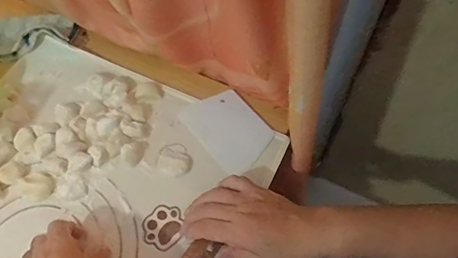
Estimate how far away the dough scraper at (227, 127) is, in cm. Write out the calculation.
Opposite edges: (186, 106), (248, 169)
Physical span ≈ 11.4 cm
Span in pixels = √((248 - 186)² + (169 - 106)²) = 88 px
Focal length ≈ 400 px
Depth = focal length × physical span / span in pixels = 400 × 11.4 / 88 = 51.8 cm
